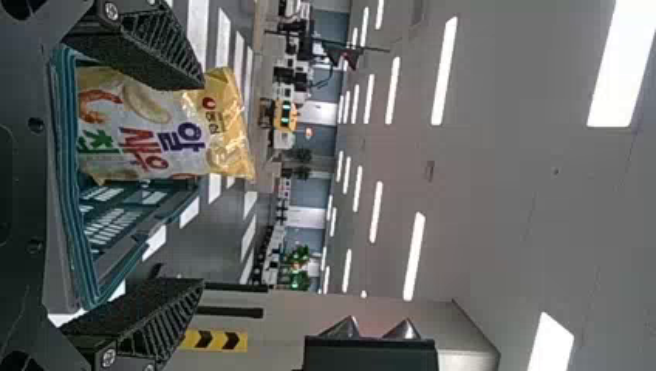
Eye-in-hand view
Prompt: How much farther than point <615, 93> is point <240, 195> from the camera, in m?
Response: 4.31 m behind.

Prompt: How much farther than point <528, 328> is point <316, 269> from the camera, in m?
Response: 10.52 m behind.

Prompt: How much farther than point <180, 159> is point <506, 223> from the camera, in m?
Response: 2.17 m behind.

Prompt: I want to know how far point <386, 211> is from point <615, 93>. (Unit: m)
Response: Straight line: 4.47 m.

Prompt: What is the distance between the camera and point <386, 211>, in m?
Response: Somewhere near 6.11 m.

Prompt: Next, the distance between point <240, 195> and point <316, 269>. (Unit: m)
Response: Approximately 7.44 m.

